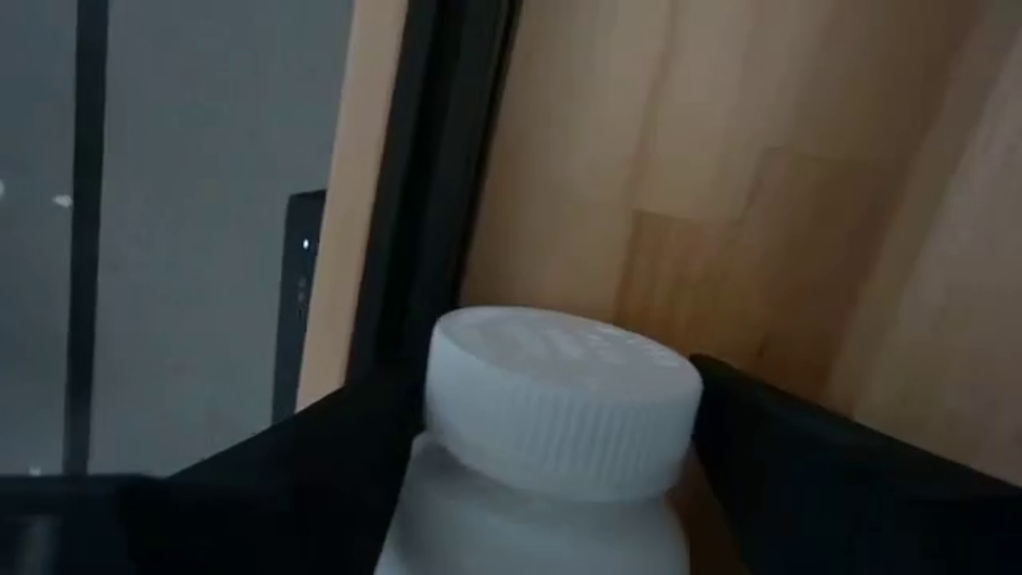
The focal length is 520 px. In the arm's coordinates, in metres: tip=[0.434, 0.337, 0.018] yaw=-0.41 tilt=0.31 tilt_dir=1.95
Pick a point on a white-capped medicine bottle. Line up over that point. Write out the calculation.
White-capped medicine bottle: pixel (562, 398)
Going straight down, the gripper lands at: (562, 382)
Gap right in the image: about 0.005 m
Gap up in the image: about 0.010 m (measured in the arm's xy plane; from this camera angle, the point appears below the landing spot)
Image right, in the arm's axes = (cos(yaw), sin(yaw)) = (cos(-0.41), sin(-0.41)) = (0.917, -0.399)
Image up, in the arm's axes = (-sin(yaw), cos(yaw)) = (0.399, 0.917)
Move = gap right * image right + gap up * image up = 0.005 * (0.917, -0.399) + 0.010 * (0.399, 0.917) = (0.009, 0.007) m
Goal = tip + move = (0.434, 0.337) + (0.009, 0.007) = (0.443, 0.344) m
Distance to move = sqrt(0.009^2 + 0.007^2) = 0.011 m
Already lined up (within 0.02 m)? 0.011 < 0.02, so yes
